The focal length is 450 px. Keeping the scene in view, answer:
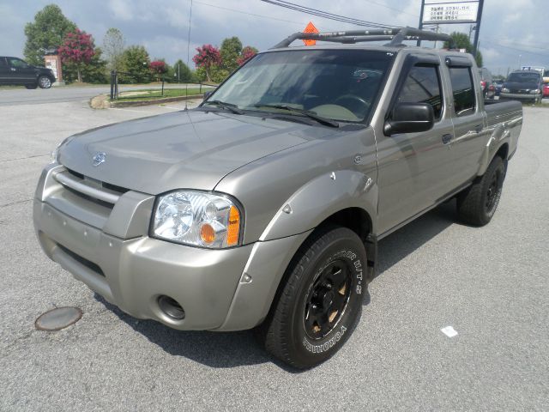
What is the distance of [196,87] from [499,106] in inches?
907

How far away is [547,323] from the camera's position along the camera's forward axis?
321 centimetres

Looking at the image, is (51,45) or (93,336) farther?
(51,45)

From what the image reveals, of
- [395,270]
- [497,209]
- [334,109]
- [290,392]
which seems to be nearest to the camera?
[290,392]

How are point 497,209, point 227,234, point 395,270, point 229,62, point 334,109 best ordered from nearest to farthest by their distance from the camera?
point 227,234 < point 334,109 < point 395,270 < point 497,209 < point 229,62

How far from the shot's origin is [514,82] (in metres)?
27.5

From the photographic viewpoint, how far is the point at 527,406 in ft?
7.86

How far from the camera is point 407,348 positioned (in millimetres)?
2848

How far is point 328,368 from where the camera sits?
2.65 meters

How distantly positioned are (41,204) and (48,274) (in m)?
1.13

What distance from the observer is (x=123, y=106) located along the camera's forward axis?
52.9 ft

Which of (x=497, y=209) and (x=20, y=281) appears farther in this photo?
(x=497, y=209)

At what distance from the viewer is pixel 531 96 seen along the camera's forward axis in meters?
26.4

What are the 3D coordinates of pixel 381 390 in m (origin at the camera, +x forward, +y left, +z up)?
(2.47, -0.58, -1.01)

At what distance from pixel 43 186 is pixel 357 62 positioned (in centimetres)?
234

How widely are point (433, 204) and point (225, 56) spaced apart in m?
33.5

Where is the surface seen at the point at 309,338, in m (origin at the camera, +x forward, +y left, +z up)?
(2.56, -0.20, -0.75)

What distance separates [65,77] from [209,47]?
68.2 ft

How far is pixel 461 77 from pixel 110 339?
381 centimetres

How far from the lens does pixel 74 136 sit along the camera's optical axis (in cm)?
308

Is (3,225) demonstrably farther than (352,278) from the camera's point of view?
Yes

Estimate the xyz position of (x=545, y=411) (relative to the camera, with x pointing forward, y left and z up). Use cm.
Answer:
(236, -142, -108)

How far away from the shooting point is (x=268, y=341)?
245 cm
